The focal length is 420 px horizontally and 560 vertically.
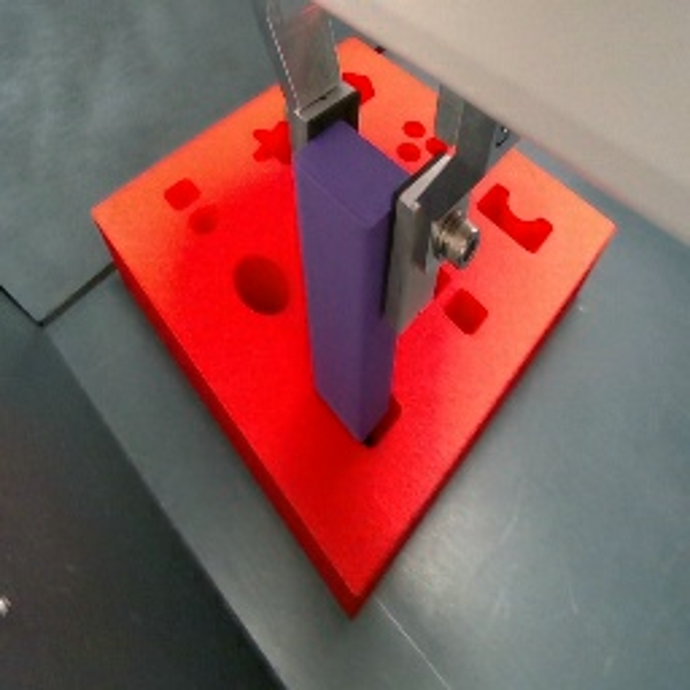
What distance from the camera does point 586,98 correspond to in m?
0.05

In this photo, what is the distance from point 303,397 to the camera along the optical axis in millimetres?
204

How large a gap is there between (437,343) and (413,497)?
0.06m

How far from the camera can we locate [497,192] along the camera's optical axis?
0.28 meters

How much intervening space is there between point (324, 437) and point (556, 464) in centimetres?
14.4

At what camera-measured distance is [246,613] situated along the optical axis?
0.685 feet

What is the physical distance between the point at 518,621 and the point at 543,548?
33 mm

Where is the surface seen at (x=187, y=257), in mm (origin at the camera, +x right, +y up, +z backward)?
(-86, 39, -241)

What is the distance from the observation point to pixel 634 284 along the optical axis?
0.30m

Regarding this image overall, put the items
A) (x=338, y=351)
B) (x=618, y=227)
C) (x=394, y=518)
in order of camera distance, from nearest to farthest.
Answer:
(x=338, y=351)
(x=394, y=518)
(x=618, y=227)

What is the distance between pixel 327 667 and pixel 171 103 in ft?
1.00

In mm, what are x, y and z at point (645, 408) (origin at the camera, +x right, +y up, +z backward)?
(192, -28, -260)

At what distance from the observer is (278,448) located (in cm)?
19.3

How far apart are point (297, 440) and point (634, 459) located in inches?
7.91

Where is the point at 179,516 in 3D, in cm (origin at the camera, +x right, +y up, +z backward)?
(-8.6, -6.9, -22.9)

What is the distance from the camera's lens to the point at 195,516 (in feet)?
0.75

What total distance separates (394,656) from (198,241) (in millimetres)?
198

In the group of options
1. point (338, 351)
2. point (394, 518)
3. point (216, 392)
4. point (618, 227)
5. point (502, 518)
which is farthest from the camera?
point (618, 227)

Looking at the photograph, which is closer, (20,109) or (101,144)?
(20,109)

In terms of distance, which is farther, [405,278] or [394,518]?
[394,518]

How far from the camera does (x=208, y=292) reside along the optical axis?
231mm

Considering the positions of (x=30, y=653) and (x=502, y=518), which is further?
(x=502, y=518)

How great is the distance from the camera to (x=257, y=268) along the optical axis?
24.9cm
